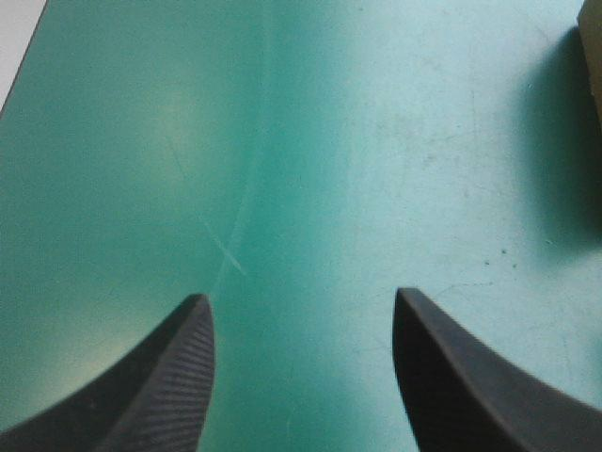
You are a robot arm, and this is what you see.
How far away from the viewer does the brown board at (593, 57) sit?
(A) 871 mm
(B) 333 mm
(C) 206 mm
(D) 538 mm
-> (B)
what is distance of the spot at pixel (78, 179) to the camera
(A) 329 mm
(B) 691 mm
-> (A)
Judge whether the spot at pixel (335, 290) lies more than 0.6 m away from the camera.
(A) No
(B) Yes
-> (A)
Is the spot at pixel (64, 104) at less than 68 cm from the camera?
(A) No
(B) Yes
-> (B)
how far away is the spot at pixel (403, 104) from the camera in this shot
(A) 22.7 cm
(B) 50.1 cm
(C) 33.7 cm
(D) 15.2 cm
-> (C)
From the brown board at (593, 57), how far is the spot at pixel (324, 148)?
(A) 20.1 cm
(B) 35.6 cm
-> (A)
